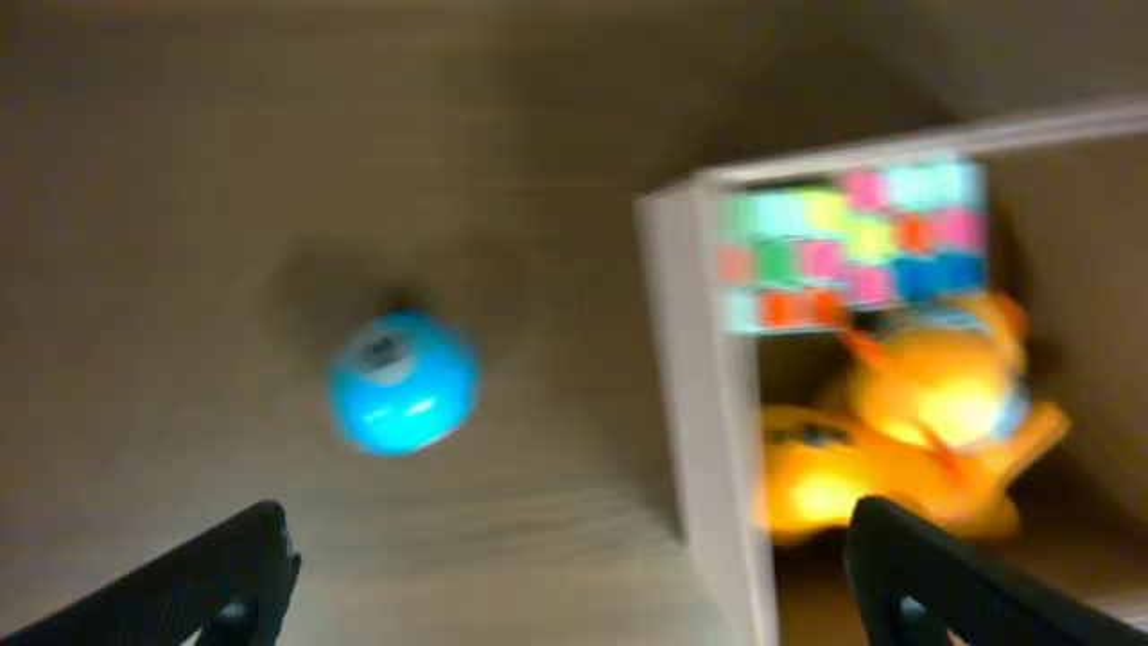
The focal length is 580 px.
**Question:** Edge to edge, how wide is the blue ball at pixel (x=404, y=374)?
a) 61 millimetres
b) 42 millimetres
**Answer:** a) 61 millimetres

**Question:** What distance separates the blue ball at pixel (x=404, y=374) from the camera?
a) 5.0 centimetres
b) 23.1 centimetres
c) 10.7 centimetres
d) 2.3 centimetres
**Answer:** b) 23.1 centimetres

